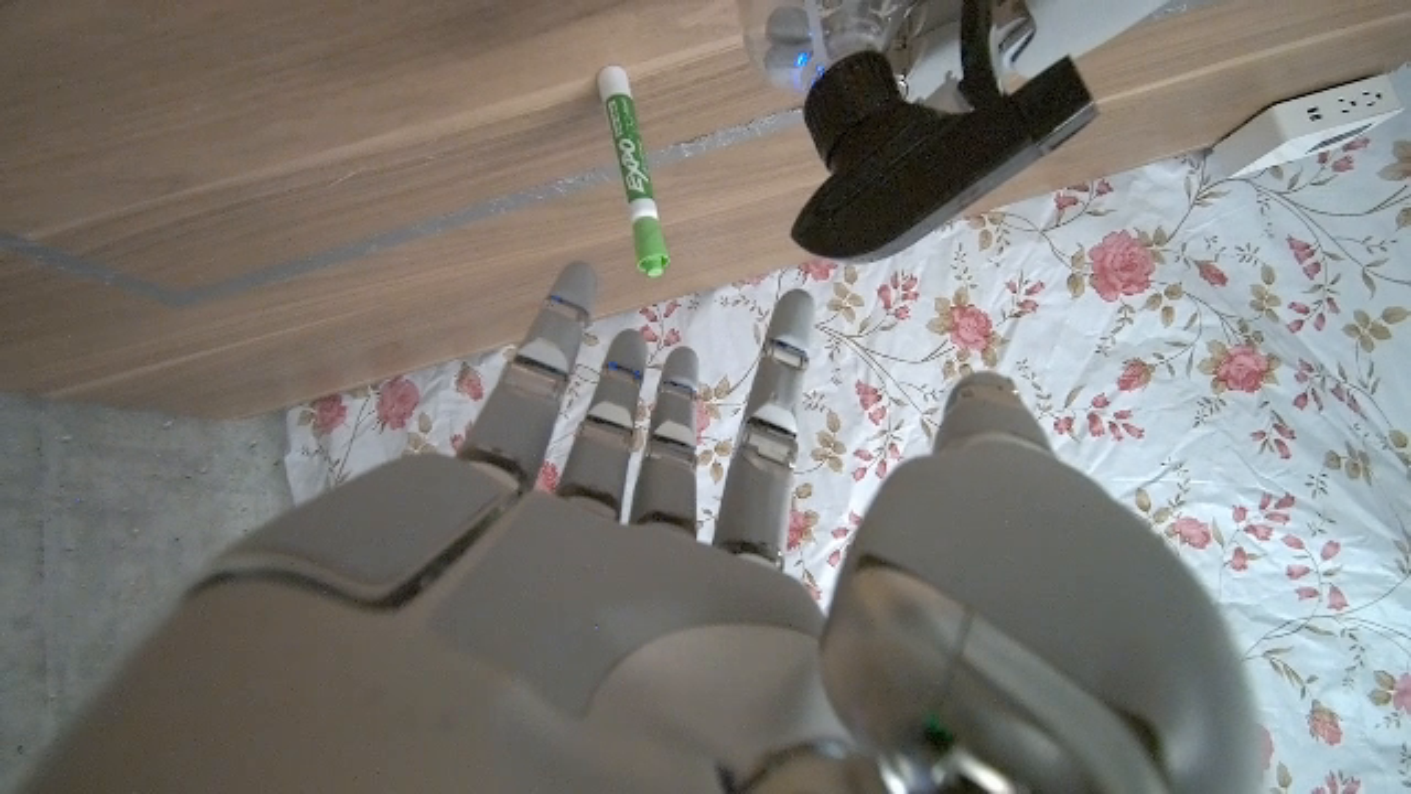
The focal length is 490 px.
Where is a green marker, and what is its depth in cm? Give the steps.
Pixel: (614, 91)
Edges: (610, 66), (656, 275)
Size in pixels = √((656 - 610)² + (275 - 66)²) = 214 px
Real size ≈ 12.2 cm
Distance from the camera = focal length × real size / size in pixels = 490 × 12.2 / 214 = 27.9 cm
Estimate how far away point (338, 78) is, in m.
0.256
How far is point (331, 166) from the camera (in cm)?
30.6
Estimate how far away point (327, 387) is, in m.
0.599
